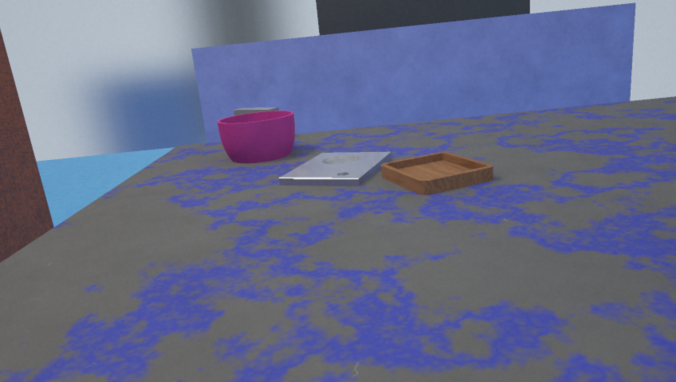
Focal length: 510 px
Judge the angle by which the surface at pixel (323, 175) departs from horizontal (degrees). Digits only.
2
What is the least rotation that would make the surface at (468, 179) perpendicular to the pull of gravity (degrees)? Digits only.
90
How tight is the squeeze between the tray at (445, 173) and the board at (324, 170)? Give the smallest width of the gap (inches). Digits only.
0.5
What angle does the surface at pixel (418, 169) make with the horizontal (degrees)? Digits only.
2
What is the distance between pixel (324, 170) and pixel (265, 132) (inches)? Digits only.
5.1
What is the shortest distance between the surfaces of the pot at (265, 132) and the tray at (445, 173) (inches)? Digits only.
6.9
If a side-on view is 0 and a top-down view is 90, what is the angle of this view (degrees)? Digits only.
16
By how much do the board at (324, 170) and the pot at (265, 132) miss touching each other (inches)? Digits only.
2.2
